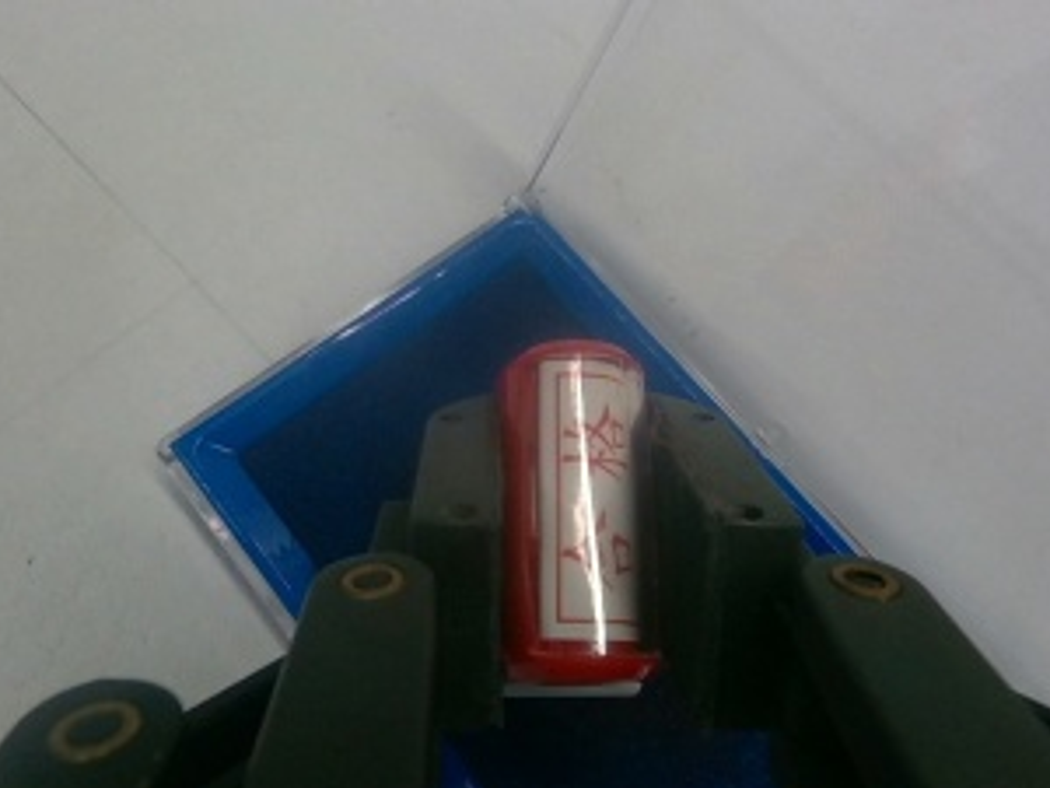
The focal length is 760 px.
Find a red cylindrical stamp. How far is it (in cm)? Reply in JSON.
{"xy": [572, 404], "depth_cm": 10.1}
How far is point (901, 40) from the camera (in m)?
0.20
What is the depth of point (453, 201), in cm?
17.2
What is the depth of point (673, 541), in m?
0.09
